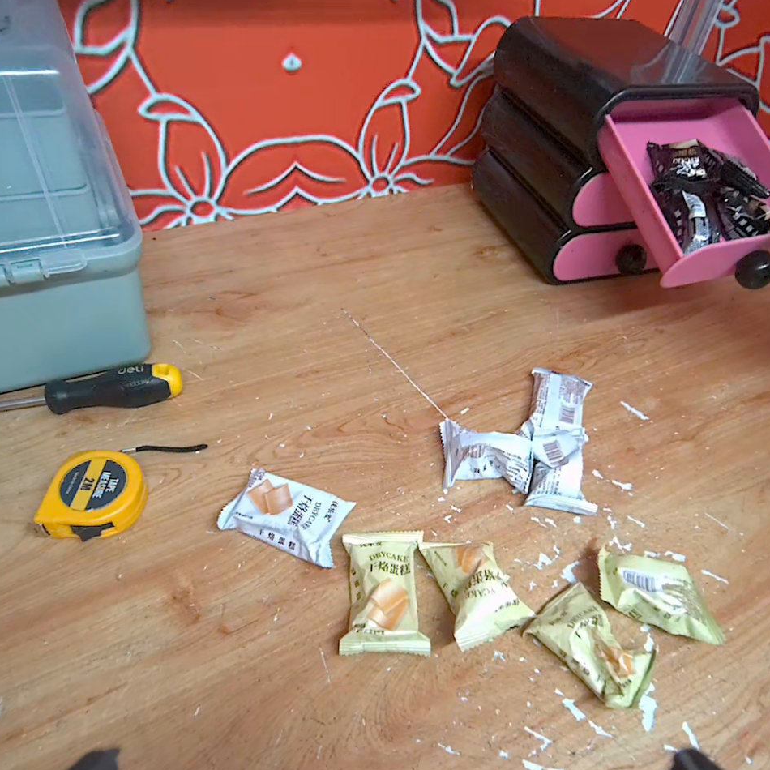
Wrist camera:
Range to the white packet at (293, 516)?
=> roughly 0.366 m
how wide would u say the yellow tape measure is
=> roughly 0.065 m
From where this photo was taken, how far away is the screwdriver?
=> roughly 0.420 m
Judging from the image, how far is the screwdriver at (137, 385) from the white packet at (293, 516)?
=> roughly 0.167 m
